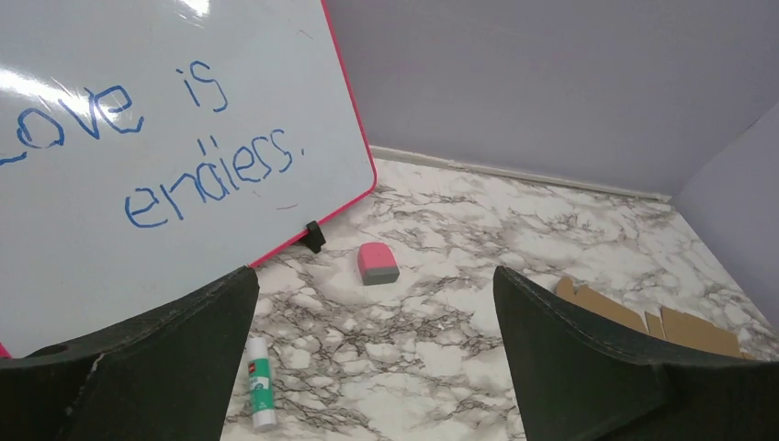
Operator: Does the pink eraser at x=377, y=265 measure less than 11 centimetres from side to side?
Robot: yes
Operator: What depth does the camera see the pink eraser at x=377, y=265 at? I need it in cm.
Robot: ~48.5 centimetres
